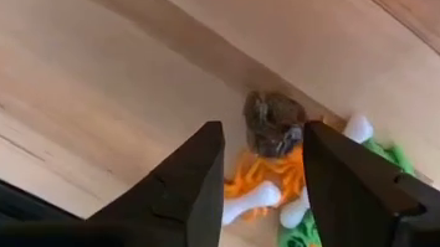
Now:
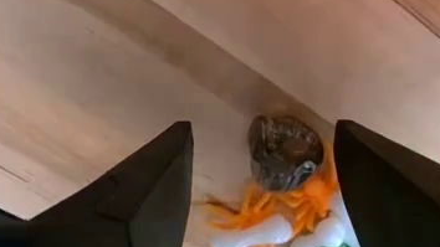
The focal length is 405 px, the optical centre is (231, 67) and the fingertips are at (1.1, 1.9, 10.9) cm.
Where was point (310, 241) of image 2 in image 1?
[297, 206]
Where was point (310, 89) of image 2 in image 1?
[295, 69]
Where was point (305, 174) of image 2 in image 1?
[293, 140]
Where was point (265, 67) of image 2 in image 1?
[256, 51]
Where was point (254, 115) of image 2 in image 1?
[248, 93]
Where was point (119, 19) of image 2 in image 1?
[132, 12]
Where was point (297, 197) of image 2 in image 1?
[283, 164]
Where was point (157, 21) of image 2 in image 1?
[164, 13]
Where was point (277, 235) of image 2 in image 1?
[268, 199]
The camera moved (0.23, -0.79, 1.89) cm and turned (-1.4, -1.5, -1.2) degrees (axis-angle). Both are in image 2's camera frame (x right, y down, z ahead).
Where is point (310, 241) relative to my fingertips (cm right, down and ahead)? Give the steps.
Match in image 1: (297, 206)
Lens distortion: small
With the camera's turn undone = (297, 206) rotated by (1.4, 1.5, 1.2) degrees = (305, 197)
Disparity in y = 197 - 241 = -44 px
Pixels from centre = 197 - 67 = 130 px
Depth = (focal length · move down - pixels from centre · move ahead) / disparity = (405 · (-0.79) - 130 · 1.89) / (-44) = (-319.95 - 245.7) / (-44) = -565.65 / (-44) = 12.9 cm
Right of the camera = (x - centre x) · depth / focal length = (310 - 231) · 12.9 / 405 = 2.5 cm
Down from the camera = (y - centre y) · depth / focal length = (241 - 67) · 12.9 / 405 = 5.5 cm
Offset = (right, down, depth) - fingertips = (2.5, 5.5, 12.9) - (1.1, 1.9, 10.9) = (1.4, 3.6, 2.0) cm
Would closing now pinch that exact spot? no
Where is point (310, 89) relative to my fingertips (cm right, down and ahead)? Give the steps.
Match in image 1: (295, 69)
Lens distortion: small
With the camera's turn undone = (295, 69) rotated by (1.4, 1.5, 1.2) degrees = (306, 61)
Disparity in y = 61 - 89 = -28 px
Pixels from centre = 61 - 67 = -6 px
Depth = (focal length · move down - pixels from centre · move ahead) / disparity = (405 · (-0.79) - (-6) · 1.89) / (-28) = (-319.95 - (-11.34)) / (-28) = -308.61 / (-28) = 11.0 cm
Right of the camera = (x - centre x) · depth / focal length = (310 - 231) · 11.0 / 405 = 2.1 cm
Down from the camera = (y - centre y) · depth / focal length = (89 - 67) · 11.0 / 405 = 0.6 cm
Offset = (right, down, depth) - fingertips = (2.1, 0.6, 11.0) - (1.1, 1.9, 10.9) = (1.0, -1.3, 0.1) cm
Would closing now pinch that exact spot? maybe
